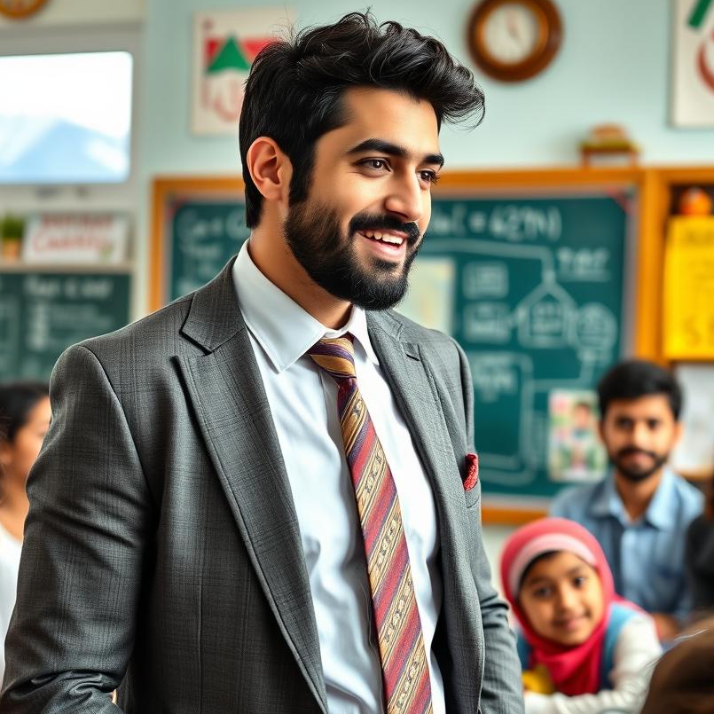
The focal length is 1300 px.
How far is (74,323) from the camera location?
5.36 metres

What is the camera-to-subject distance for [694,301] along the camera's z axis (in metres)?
4.54

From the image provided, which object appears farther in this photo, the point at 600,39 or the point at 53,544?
the point at 600,39

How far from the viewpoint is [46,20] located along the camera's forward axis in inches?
210

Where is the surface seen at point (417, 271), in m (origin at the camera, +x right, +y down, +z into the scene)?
(0.22, -0.31, 4.80)

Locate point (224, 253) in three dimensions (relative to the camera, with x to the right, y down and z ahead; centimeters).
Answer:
(-52, -41, 511)

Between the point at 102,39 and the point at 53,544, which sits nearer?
the point at 53,544

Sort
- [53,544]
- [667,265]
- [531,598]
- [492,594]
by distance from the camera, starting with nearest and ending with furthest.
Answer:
[53,544] < [492,594] < [531,598] < [667,265]

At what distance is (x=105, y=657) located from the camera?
1.39 metres

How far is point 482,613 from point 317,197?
2.04 feet

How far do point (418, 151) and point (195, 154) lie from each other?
3725 millimetres

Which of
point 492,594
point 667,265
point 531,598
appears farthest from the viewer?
point 667,265

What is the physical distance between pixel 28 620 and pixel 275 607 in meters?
0.27

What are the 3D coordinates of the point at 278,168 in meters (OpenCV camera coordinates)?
(-0.09, -0.23, 1.56)

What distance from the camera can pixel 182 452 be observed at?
1406 mm

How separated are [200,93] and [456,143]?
3.47ft

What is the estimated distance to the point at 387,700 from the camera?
1.44 meters

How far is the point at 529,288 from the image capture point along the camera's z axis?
4760 millimetres

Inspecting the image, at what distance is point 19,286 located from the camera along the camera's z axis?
18.0 ft

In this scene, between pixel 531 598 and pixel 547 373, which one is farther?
pixel 547 373

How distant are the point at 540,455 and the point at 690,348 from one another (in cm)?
65

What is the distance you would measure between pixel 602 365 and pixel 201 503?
3.41m

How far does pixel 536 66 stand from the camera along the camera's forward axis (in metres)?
4.67
